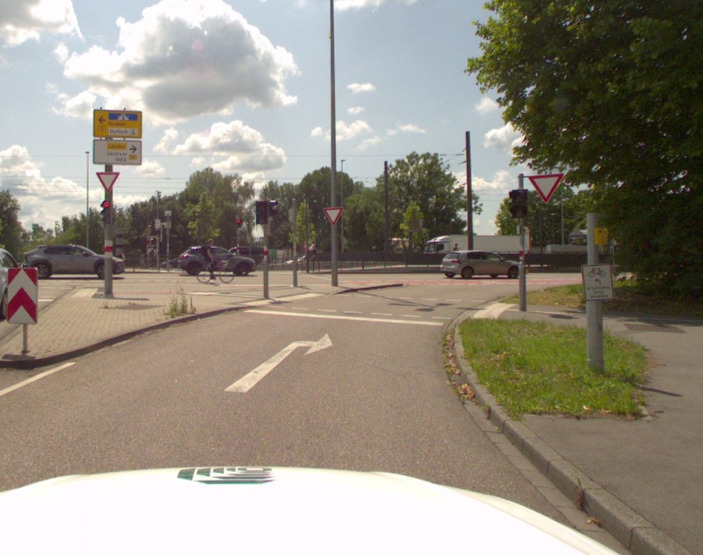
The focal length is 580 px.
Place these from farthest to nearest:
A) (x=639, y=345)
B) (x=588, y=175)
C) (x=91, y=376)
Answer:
(x=588, y=175) > (x=639, y=345) > (x=91, y=376)

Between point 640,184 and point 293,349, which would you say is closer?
point 293,349

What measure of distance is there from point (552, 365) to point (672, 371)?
1.68m

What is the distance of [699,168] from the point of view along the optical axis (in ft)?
65.2

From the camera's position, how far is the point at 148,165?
60.9 ft

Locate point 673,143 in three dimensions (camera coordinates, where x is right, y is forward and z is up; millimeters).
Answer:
(8209, 17708, 3595)

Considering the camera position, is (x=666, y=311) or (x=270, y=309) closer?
(x=270, y=309)

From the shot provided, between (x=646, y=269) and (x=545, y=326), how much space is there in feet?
23.9

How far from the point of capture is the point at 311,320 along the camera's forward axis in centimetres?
1310

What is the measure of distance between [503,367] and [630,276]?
1476 cm

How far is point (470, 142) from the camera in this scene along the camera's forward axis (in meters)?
39.5

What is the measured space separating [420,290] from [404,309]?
24.5 feet

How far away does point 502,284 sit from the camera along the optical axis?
27624 millimetres

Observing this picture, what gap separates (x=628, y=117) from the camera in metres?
17.7

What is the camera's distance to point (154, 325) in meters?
10.6

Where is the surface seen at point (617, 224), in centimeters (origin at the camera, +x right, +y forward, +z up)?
(815, 2108, 174)

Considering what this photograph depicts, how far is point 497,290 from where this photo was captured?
2423 centimetres

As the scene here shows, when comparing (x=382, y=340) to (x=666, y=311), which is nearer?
(x=382, y=340)

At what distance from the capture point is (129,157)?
1839 centimetres

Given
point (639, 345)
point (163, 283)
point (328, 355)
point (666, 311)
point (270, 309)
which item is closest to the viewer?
point (328, 355)

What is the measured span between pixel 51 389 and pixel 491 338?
679 centimetres

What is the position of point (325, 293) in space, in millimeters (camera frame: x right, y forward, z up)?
(-1102, 20701, -562)

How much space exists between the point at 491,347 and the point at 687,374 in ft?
7.30
